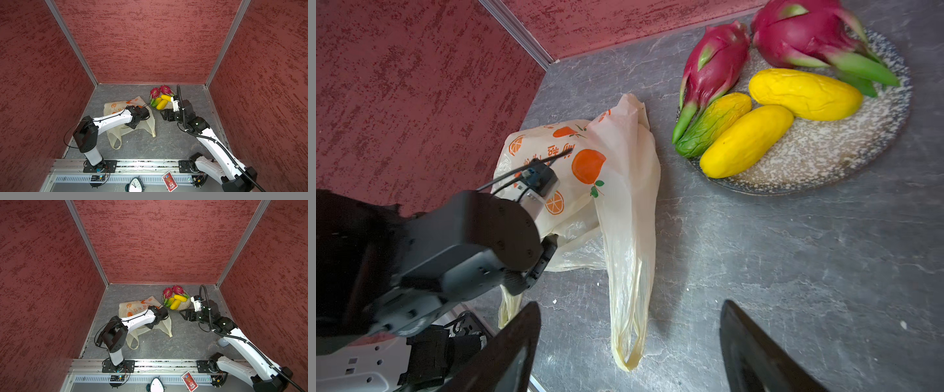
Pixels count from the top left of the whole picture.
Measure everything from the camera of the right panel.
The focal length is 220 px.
[request] Where is the speckled grey plate seen at (825, 152) relative to my fingertips, in my own frame? (Unit: cm)
[reply] 24.7 right; 0.6 up; 20.6 forward
